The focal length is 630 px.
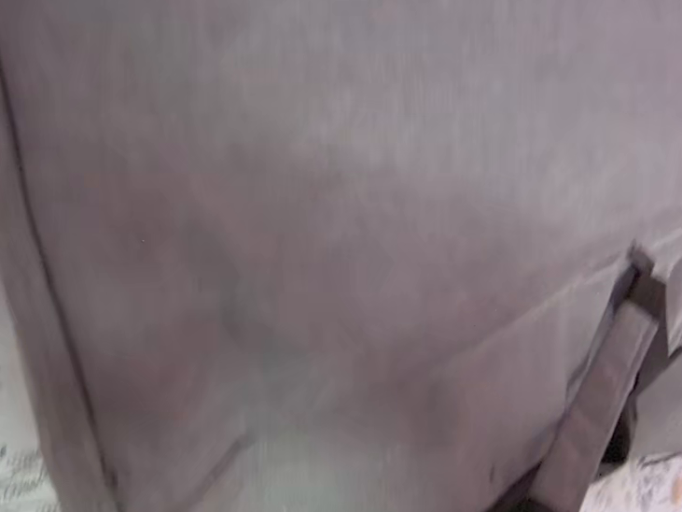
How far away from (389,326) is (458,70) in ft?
0.235

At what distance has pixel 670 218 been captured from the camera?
308 mm

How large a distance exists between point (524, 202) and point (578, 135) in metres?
0.047

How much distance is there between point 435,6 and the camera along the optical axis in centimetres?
17.4

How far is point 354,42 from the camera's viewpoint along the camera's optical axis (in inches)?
6.08

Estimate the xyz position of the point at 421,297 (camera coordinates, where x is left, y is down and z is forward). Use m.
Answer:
(-0.022, 0.011, 0.170)

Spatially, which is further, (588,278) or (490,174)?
(588,278)

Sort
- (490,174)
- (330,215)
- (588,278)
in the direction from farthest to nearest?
(588,278), (490,174), (330,215)

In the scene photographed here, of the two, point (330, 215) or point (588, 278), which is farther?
point (588, 278)

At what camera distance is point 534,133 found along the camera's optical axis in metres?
0.207

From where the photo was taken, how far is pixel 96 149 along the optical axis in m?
0.116

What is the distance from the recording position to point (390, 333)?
16.3 cm

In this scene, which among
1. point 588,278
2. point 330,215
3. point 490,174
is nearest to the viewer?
point 330,215

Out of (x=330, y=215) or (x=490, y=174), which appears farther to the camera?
(x=490, y=174)

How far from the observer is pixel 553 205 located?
21.6 cm

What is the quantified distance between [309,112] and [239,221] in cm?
3.0

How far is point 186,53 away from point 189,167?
0.068 ft

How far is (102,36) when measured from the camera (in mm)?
117

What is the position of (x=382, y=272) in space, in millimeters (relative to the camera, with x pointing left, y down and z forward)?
(-11, 4, 161)

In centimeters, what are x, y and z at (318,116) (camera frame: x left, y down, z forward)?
(0.5, -3.0, 14.7)

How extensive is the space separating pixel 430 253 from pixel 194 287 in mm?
69

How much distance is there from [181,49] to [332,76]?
0.037 meters

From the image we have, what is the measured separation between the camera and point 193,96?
5.05 inches
